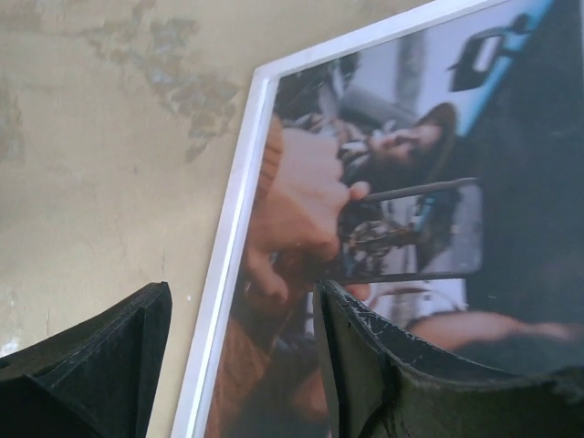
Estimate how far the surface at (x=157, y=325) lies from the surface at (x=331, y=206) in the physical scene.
23.0 centimetres
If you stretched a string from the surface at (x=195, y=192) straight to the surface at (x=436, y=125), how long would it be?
23.5 centimetres
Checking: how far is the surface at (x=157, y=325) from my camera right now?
12.5 centimetres
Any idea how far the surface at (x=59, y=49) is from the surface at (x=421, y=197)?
36.1 centimetres
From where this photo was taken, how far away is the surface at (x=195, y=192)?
40.3 centimetres
